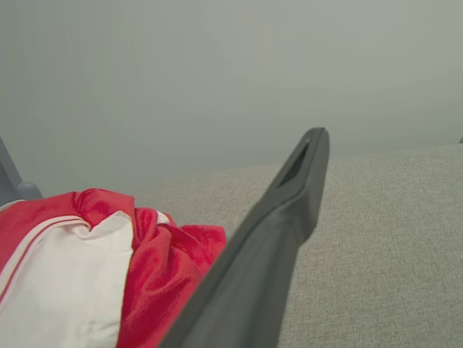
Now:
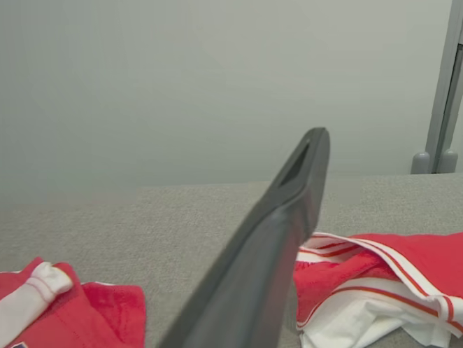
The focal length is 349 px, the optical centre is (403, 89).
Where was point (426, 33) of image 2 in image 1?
[456, 16]
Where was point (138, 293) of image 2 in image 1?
[220, 230]
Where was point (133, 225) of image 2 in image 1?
[215, 191]
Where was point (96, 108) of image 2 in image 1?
[182, 116]
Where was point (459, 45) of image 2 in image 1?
out of view
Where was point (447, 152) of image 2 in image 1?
out of view
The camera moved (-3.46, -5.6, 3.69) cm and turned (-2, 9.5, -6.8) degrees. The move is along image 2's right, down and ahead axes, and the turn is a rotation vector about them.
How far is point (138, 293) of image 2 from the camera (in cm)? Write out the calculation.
Match in image 1: (220, 230)
Lens distortion: too large to triangulate
Depth ≈ 24.6 cm
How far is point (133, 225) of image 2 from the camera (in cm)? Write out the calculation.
Match in image 1: (215, 191)
Lens distortion: too large to triangulate
Depth ≈ 32.5 cm
